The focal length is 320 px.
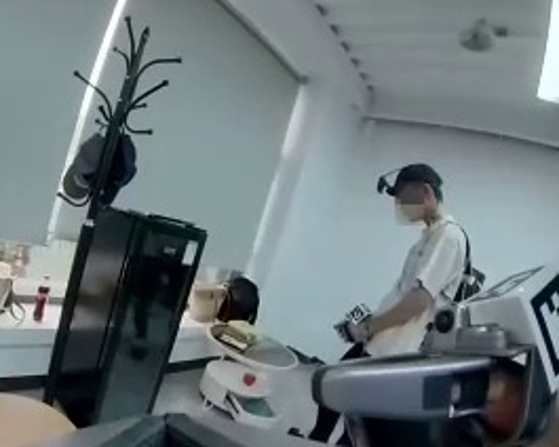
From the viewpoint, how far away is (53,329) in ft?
3.908

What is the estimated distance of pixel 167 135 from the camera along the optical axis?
1.741 metres

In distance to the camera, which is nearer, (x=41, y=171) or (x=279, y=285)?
(x=41, y=171)

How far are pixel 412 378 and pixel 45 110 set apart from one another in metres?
1.615

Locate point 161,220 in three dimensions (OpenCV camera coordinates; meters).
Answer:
(-0.452, -0.016, 1.186)

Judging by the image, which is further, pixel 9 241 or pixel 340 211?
pixel 340 211

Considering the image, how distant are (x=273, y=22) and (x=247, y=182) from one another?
121.2 cm

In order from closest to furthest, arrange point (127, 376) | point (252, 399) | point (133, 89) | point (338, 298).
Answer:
point (133, 89) < point (127, 376) < point (252, 399) < point (338, 298)

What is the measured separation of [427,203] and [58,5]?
6.179 feet

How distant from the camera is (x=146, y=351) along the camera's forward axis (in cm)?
123.3

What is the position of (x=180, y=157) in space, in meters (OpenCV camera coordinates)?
(-0.575, -0.411, 1.848)

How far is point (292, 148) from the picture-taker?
9.202ft

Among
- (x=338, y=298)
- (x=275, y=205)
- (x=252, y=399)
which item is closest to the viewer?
(x=252, y=399)

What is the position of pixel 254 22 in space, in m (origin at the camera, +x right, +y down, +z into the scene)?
(-0.095, -1.444, 2.163)

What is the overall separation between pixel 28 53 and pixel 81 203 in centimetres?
79.5

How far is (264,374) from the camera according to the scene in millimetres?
1988

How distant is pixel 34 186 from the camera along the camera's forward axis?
117.9 cm

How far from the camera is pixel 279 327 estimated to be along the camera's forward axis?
3.011 m

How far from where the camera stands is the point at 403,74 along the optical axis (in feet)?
9.646

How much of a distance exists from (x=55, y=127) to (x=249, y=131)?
142.9cm

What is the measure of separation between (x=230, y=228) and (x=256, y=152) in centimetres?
61.8

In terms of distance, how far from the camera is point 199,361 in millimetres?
2212

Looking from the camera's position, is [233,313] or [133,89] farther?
[233,313]
